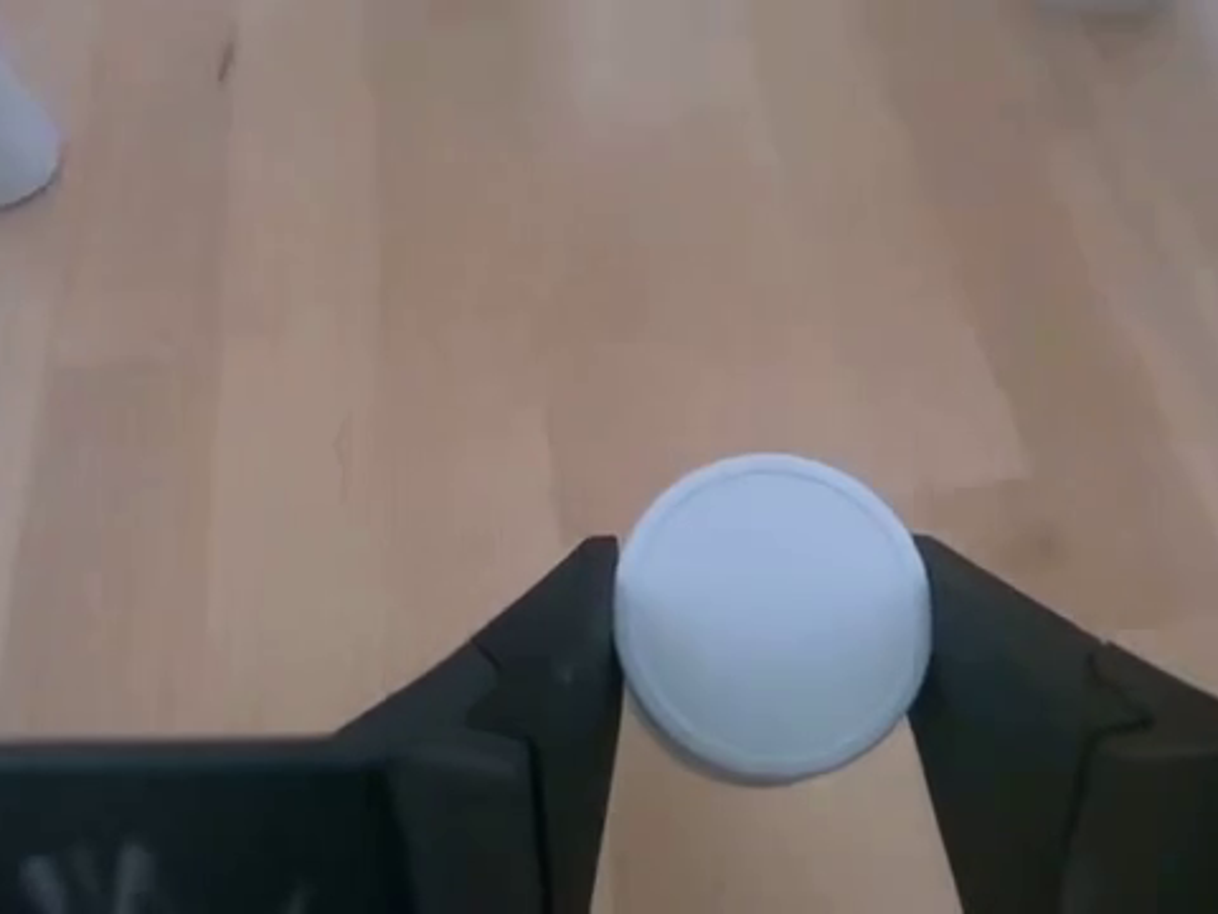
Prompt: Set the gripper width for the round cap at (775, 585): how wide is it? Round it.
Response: 0.03 meters

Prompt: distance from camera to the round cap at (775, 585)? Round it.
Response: 0.09 meters

